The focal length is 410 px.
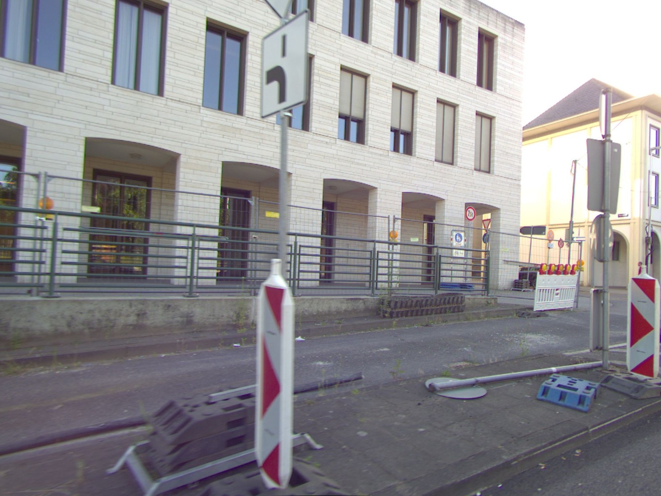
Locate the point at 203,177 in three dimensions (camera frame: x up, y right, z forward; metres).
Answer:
(2.00, -3.79, 12.03)

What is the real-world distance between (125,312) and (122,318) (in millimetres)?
95

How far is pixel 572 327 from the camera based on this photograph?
875cm

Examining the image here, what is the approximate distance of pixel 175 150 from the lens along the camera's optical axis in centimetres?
1173

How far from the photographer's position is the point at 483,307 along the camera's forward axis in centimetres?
1014

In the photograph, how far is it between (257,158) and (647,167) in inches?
1058

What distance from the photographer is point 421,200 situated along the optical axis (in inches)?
765

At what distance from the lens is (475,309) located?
9931 millimetres

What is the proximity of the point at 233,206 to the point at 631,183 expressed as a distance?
24.9 meters

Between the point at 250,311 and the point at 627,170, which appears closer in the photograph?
the point at 250,311

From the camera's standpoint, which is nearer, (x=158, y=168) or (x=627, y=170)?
(x=158, y=168)

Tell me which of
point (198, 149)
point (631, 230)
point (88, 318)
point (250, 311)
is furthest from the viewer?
point (631, 230)

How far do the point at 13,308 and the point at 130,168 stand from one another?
358 inches

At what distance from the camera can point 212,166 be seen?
1218cm

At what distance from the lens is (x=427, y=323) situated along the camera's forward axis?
856 centimetres

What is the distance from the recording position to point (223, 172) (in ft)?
49.8

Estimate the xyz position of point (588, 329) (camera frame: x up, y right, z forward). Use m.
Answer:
(-0.99, 3.28, 5.22)

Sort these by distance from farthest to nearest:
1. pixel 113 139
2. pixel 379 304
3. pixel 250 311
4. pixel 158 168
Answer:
1. pixel 158 168
2. pixel 113 139
3. pixel 379 304
4. pixel 250 311

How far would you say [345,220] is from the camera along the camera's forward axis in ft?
59.7

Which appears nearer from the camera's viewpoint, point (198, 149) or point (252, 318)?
point (252, 318)

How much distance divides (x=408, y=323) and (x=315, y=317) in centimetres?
201

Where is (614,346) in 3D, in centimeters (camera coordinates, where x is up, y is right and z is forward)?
(-157, 470, 679)

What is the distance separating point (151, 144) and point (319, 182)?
17.8 feet
